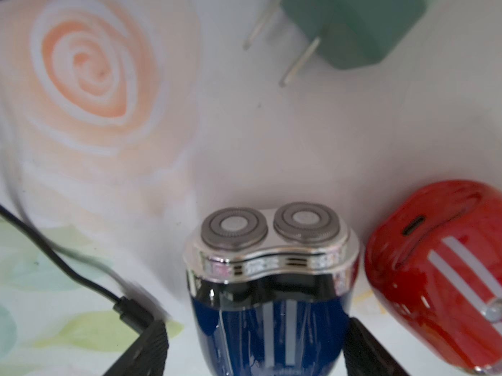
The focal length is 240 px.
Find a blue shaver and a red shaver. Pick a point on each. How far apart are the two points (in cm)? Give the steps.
Blue shaver: at (273, 263), depth ≈ 6.9 cm
Red shaver: at (470, 277), depth ≈ 7.8 cm
Gap across the image ≈ 6.5 cm
Depth gap = 7.8 - 6.9 = 0.9 cm
Distance = sqrt(gap across the image^2 + depth gap^2) = sqrt(6.5^2 + 0.9^2) = 6.6 cm
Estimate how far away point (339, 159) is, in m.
0.091
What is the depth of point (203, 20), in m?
0.071
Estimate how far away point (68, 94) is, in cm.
7.5
